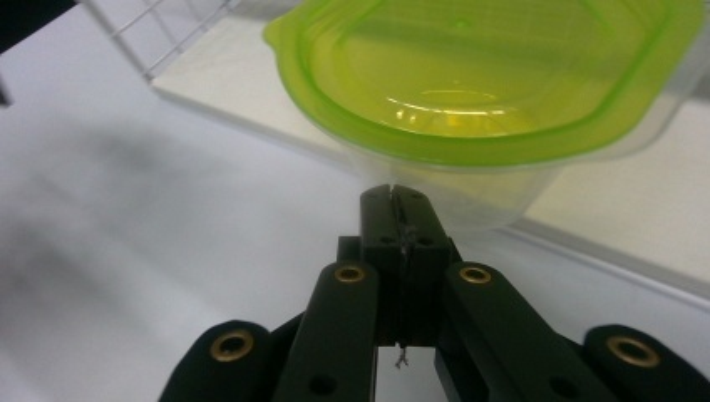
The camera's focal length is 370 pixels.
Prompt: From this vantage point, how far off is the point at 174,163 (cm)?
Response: 20.3 centimeters, roughly.

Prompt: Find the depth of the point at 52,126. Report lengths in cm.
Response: About 24.6 centimeters.

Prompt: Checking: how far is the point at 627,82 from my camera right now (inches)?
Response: It's 5.9 inches away.

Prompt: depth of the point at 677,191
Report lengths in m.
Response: The point at 677,191 sits about 0.125 meters away.

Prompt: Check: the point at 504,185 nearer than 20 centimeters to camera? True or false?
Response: true

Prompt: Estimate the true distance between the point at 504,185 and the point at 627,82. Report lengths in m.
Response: Straight line: 0.073 meters.

